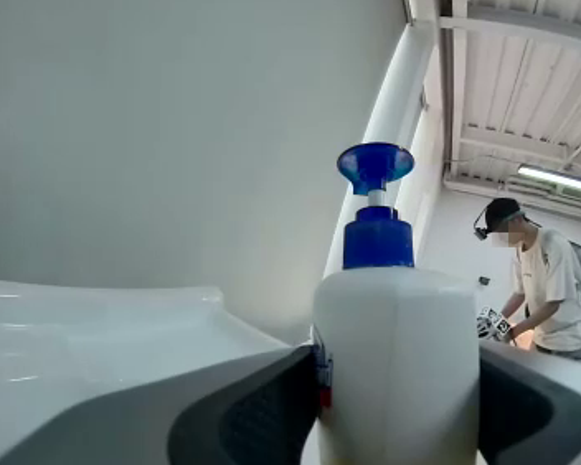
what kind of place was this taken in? it's an indoor space with pale walls and a white beamed ceiling.
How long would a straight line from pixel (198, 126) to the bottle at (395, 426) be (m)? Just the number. 0.619
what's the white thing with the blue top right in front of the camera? it's a pump bottle.
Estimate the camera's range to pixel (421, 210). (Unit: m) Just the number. 2.503
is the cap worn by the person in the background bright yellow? no, it's black
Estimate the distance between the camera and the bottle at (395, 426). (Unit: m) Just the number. 0.062
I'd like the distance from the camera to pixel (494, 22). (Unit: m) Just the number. 0.887
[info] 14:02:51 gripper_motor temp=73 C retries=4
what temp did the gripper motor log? 73 c
